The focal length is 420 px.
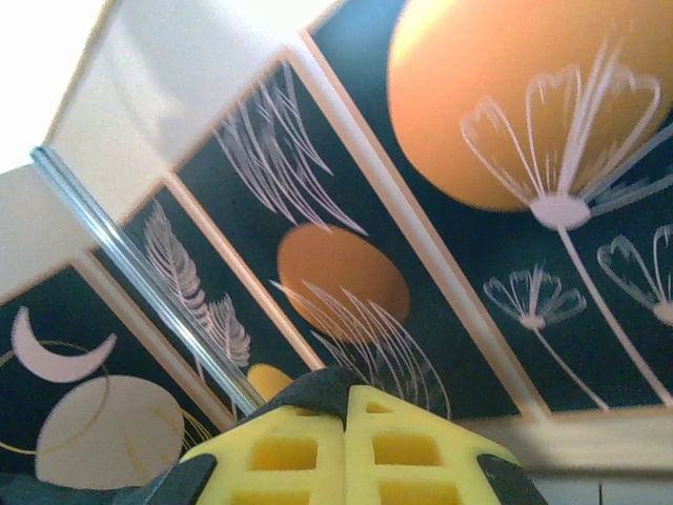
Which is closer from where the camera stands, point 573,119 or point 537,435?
point 573,119

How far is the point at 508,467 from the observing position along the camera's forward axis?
0.192 ft

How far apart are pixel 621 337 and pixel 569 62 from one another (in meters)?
0.32

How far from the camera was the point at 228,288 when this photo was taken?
2.623 ft

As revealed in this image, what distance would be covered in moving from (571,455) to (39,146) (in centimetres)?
109.3

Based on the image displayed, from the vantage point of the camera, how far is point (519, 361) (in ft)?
1.89

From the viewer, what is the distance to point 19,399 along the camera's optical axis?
27.09 inches

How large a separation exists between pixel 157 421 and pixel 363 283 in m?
0.54

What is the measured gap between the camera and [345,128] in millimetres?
506

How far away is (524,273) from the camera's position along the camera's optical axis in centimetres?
50.2

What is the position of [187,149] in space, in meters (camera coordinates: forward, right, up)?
(0.648, -0.232, 0.167)

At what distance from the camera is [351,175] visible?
538 millimetres

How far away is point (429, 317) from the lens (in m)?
0.61

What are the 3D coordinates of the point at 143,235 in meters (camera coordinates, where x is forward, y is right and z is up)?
(0.832, -0.388, 0.044)

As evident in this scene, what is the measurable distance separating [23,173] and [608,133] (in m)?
0.95

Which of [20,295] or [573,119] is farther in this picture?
[20,295]

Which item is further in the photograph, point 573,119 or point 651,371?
point 651,371

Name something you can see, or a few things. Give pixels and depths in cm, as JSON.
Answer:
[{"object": "wall panels", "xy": [347, 274], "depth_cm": 63.5}]
